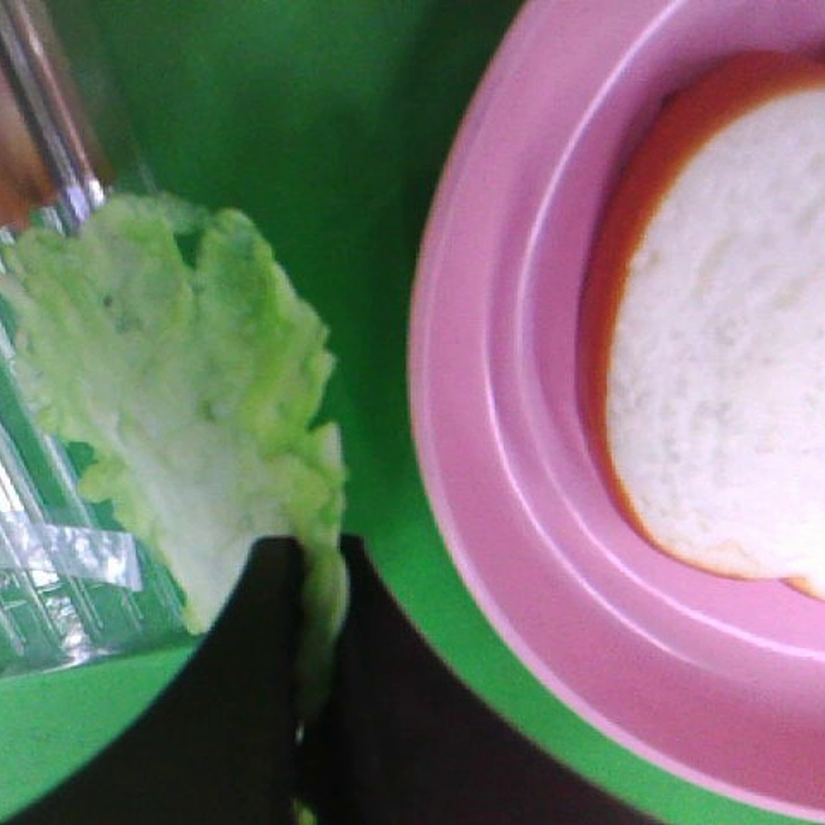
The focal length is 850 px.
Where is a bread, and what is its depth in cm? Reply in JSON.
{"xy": [719, 308], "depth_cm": 13.9}
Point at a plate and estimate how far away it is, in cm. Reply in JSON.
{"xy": [719, 678], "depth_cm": 18.1}
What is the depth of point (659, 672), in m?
0.178
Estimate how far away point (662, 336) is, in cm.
14.3
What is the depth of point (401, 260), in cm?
16.5
